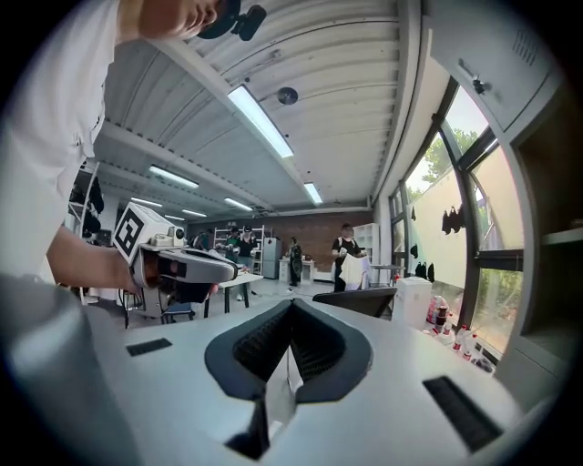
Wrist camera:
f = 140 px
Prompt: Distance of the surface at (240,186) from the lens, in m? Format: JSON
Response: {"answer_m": 3.761}

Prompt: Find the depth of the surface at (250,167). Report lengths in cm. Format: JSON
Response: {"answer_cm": 282.7}

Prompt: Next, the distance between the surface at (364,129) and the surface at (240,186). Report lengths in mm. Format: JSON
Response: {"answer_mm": 3346}

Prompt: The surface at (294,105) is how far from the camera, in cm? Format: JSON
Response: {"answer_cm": 136.6}

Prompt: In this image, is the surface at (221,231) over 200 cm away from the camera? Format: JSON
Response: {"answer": true}

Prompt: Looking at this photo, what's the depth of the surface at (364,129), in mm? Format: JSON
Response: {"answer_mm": 1616}

